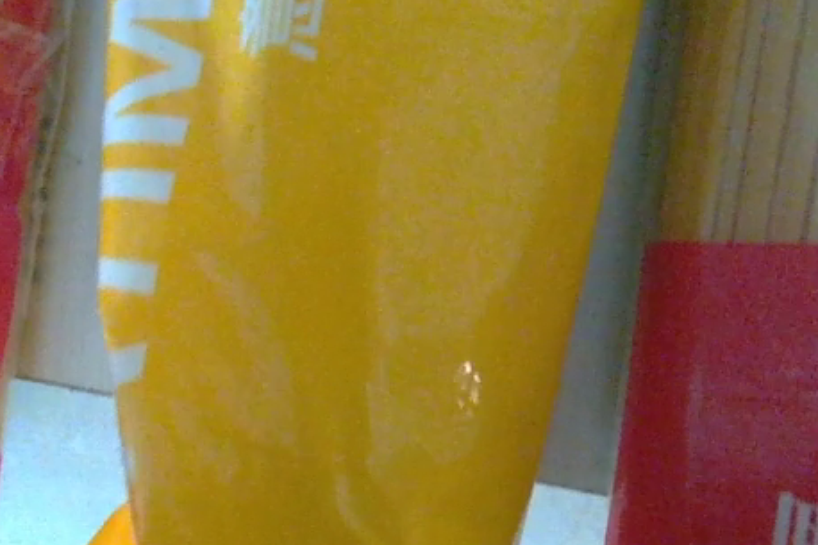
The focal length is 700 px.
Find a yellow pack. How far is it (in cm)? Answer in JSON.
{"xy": [347, 336], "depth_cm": 7.6}
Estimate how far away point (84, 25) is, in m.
0.121
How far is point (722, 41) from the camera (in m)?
0.090
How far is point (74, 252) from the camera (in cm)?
12.9
